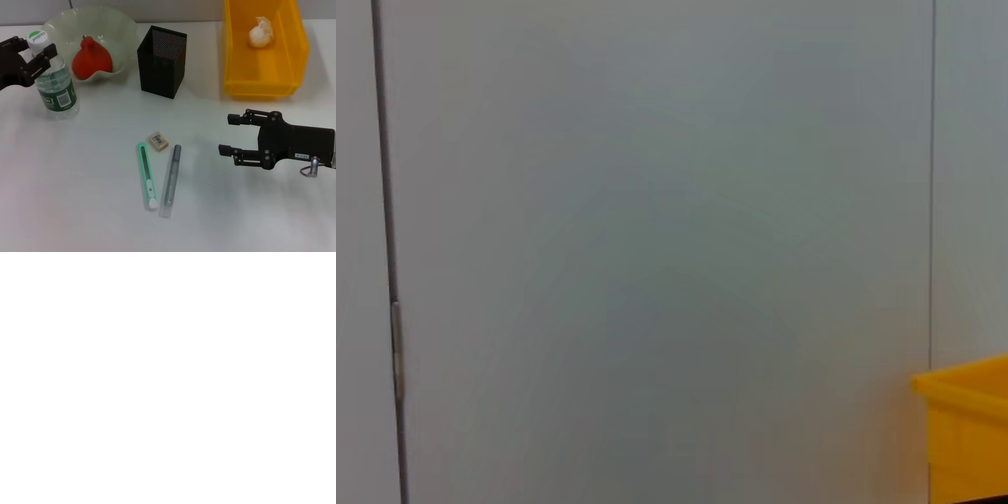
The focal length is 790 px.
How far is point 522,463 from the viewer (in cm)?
40.5

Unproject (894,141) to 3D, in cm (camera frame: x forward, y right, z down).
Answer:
(56.1, 15.8, -7.8)

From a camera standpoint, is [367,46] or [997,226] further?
[997,226]

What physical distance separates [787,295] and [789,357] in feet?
0.14

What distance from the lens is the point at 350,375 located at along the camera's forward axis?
35.4cm

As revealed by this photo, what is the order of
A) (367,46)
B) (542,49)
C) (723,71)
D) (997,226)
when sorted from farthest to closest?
(997,226), (723,71), (542,49), (367,46)

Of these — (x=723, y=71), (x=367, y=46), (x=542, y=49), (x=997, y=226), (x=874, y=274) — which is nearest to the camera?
(x=367, y=46)

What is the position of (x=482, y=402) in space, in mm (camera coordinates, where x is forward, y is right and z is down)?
(390, -93, 74)

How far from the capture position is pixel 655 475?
455 mm

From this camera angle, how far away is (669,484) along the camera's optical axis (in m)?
0.46

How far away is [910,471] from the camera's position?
23.63 inches

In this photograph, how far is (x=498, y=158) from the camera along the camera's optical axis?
38.4cm

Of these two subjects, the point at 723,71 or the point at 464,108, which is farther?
the point at 723,71

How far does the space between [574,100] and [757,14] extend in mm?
137

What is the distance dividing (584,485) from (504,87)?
0.21m

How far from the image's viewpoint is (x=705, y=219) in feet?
1.51

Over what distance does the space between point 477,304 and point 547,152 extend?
0.08 metres

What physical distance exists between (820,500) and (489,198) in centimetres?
31.5

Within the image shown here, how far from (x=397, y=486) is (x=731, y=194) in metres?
0.24

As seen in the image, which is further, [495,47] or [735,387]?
[735,387]

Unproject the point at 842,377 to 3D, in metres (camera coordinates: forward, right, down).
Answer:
(0.545, 0.117, 0.087)

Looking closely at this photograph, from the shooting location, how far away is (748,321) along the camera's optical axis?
0.49 meters

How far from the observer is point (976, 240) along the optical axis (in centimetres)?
63.1
